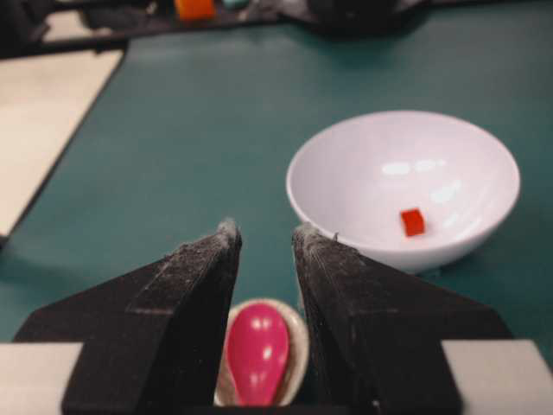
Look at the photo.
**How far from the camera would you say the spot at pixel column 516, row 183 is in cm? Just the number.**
36.3

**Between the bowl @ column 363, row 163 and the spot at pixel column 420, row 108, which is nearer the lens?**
bowl @ column 363, row 163

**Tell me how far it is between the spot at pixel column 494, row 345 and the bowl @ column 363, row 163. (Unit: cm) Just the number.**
38.3

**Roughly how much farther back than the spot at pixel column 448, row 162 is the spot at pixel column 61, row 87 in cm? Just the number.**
29.4

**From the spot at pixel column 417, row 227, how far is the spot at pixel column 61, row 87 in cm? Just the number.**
52.8

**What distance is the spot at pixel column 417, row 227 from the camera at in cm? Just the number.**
41.6

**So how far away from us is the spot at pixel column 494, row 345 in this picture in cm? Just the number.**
7.8

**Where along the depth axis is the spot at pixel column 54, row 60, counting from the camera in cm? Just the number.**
80.9

